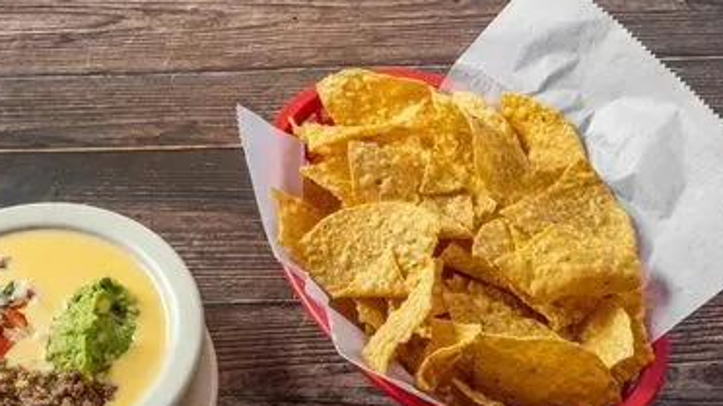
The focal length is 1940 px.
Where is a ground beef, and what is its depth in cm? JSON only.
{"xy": [8, 397], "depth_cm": 84.2}
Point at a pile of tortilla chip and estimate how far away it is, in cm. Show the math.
Position in the image: (469, 247)
Endpoints: (317, 88), (620, 391)
Size in pixels = √((620 - 317)² + (391 - 88)²) = 429 px
True size ≈ 19.8 cm
Distance from the camera = focal length · true size / size in pixels = 1940 · 19.8 / 429 = 89.5 cm
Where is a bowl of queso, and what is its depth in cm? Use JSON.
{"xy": [30, 344], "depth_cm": 86.4}
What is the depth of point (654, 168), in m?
0.938
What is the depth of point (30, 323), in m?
0.872
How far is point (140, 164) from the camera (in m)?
1.023
